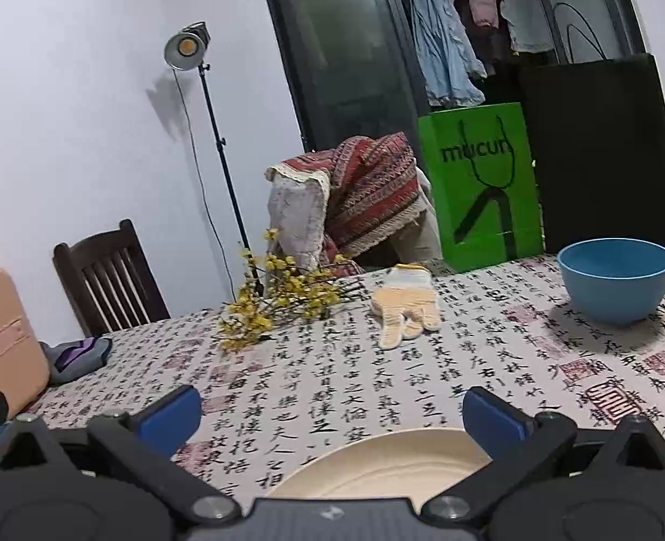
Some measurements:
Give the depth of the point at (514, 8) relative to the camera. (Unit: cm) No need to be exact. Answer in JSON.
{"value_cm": 230}

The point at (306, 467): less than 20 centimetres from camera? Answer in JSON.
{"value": false}

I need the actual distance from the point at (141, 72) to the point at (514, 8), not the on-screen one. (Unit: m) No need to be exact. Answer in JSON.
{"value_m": 2.56}

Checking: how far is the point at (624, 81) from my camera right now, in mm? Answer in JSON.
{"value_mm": 455}

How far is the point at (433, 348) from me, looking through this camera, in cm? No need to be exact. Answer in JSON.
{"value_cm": 44}

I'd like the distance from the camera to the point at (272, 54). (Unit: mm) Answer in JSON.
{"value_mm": 1825}

